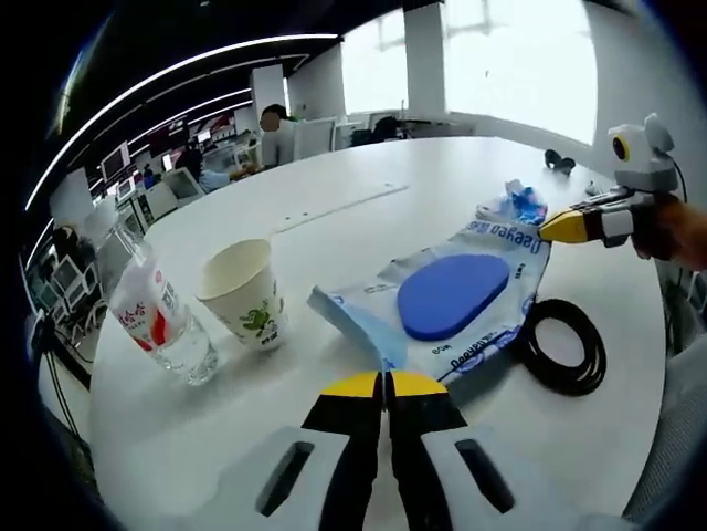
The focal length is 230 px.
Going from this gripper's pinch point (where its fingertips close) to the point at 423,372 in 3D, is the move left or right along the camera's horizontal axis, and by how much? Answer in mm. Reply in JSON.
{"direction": "right", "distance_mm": 30}

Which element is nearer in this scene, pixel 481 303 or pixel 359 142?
pixel 481 303

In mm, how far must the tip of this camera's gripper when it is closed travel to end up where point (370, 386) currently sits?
30

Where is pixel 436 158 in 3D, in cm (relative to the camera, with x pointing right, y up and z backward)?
(20.4, 38.4, -70.4)

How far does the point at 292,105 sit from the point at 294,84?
2.054 feet

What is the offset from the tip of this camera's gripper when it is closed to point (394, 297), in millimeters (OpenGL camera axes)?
(17, 32, -51)

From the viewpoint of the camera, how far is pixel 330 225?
0.36 metres

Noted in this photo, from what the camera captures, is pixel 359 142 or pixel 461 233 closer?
pixel 461 233

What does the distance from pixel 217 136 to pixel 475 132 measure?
17.753 ft

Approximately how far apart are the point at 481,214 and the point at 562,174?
2.447ft

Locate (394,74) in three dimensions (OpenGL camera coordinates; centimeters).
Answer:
(27.1, 289.7, -250.5)

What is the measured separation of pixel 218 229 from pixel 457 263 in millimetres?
469

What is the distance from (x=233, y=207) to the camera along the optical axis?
0.50 m

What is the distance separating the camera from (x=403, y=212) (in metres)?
0.38

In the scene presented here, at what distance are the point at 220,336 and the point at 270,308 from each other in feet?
0.32

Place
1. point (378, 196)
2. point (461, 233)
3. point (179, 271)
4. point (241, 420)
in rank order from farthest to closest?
point (378, 196)
point (179, 271)
point (461, 233)
point (241, 420)

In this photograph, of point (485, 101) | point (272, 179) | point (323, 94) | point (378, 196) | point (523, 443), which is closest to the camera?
point (523, 443)

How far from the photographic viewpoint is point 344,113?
377.4cm

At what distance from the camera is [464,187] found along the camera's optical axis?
47.2 cm

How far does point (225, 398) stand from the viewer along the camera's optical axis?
14.9 centimetres

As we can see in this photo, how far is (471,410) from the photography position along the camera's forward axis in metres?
0.14

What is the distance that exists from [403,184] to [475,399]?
459 mm

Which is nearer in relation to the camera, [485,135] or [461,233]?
[461,233]

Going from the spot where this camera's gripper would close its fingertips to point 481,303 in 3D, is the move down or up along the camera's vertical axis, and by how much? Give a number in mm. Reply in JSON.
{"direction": "up", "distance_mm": 28}

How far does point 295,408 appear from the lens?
0.15 metres

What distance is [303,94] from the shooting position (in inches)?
174.36

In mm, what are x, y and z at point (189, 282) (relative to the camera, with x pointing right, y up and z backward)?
(-288, -15, -276)
